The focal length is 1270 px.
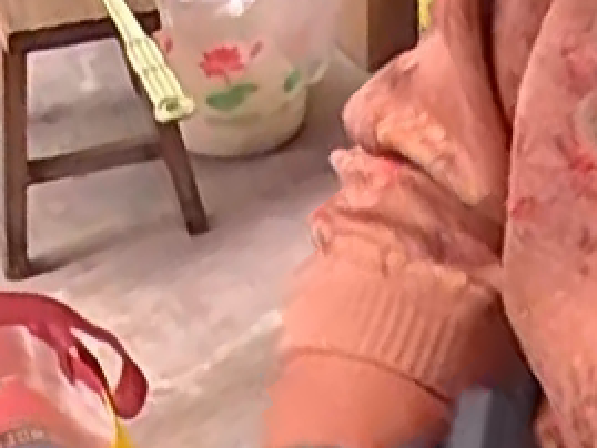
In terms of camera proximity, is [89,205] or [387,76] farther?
[89,205]

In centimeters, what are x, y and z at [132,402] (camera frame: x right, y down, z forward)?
(-11.1, 11.9, 84.1)

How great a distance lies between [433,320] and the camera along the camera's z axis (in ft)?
1.239

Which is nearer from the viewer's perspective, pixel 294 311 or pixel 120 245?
pixel 294 311

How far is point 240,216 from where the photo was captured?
1.309m

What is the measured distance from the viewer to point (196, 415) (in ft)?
3.599

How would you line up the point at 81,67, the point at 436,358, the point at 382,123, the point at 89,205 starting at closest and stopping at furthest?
1. the point at 436,358
2. the point at 382,123
3. the point at 89,205
4. the point at 81,67

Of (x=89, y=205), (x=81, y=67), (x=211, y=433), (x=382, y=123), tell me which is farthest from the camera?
(x=81, y=67)

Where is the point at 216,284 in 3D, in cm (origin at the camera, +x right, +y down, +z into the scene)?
(-7.8, 5.8, 120.9)

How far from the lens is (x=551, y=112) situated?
279 millimetres

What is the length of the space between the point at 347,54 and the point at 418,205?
3.543 ft

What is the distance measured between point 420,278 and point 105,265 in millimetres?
890

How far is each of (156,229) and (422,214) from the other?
909 mm

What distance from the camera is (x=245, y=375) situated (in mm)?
1137

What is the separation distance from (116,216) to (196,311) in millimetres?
158

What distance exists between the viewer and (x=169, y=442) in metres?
1.075

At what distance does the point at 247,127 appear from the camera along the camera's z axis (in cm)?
133.8

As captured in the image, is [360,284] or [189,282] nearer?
[360,284]

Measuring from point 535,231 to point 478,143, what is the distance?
0.095 meters

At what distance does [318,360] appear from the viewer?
38.5 centimetres

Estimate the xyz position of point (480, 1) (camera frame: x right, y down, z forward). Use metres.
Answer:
(0.051, -0.063, 0.361)

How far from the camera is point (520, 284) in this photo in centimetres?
29.1

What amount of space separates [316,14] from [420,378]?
917mm
